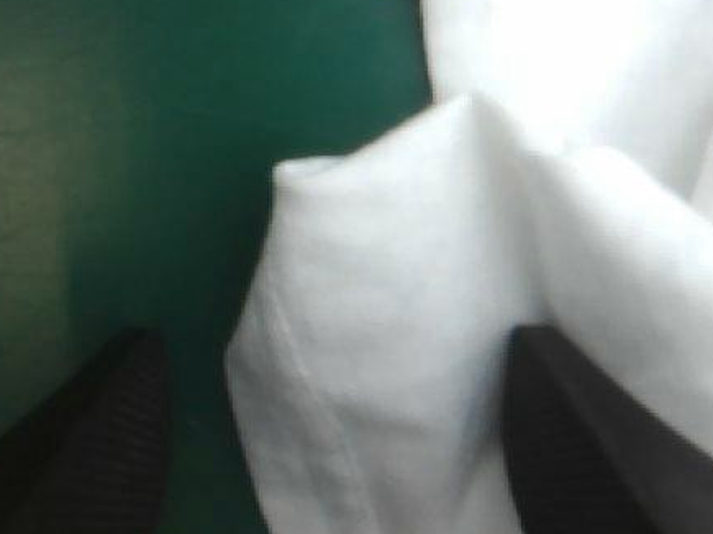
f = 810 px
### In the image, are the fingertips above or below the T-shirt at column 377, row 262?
In the image, the fingertips are below the T-shirt at column 377, row 262.

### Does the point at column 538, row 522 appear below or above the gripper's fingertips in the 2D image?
In the 2D image, the point at column 538, row 522 is below the gripper's fingertips.

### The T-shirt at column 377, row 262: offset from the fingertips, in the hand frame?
Looks like 0.4 cm to the right, 2.2 cm up and 0.4 cm back.

